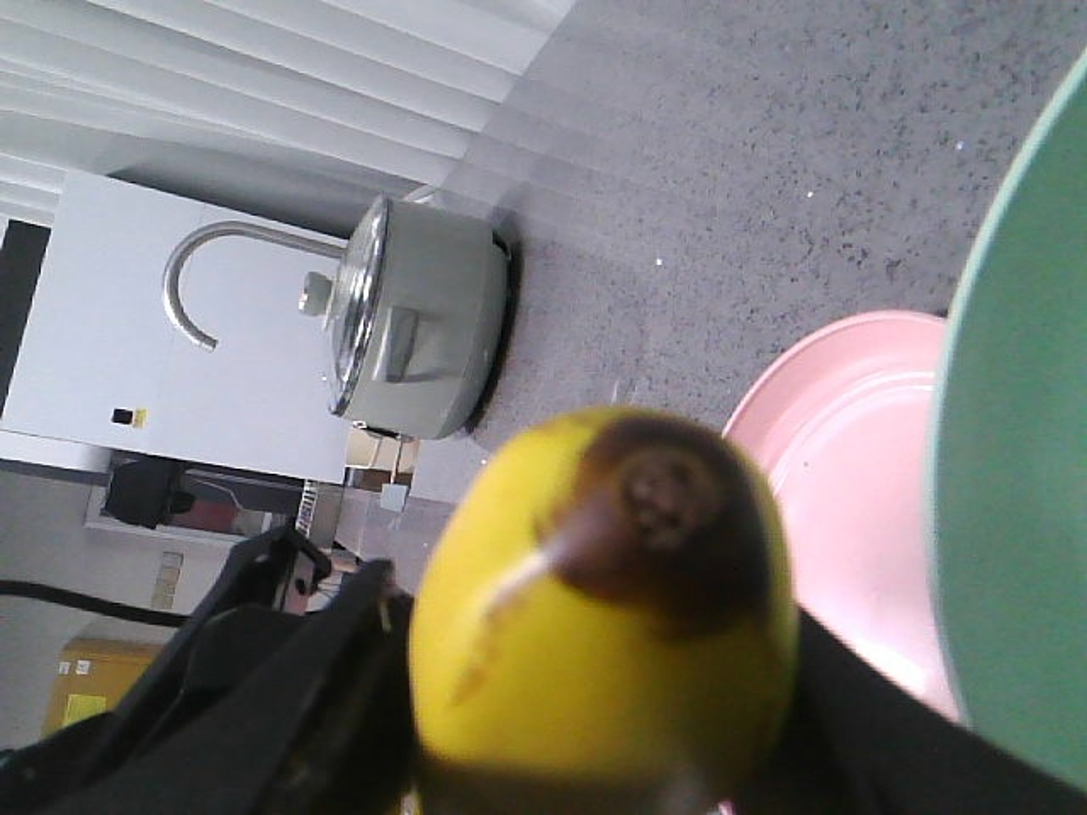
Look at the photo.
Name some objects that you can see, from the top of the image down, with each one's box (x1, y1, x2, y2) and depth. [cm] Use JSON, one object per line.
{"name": "white window blind", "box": [0, 0, 574, 231], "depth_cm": 129.0}
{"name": "green bowl", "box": [931, 53, 1087, 790], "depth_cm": 16.6}
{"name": "pink plate", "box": [724, 311, 958, 720], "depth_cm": 33.6}

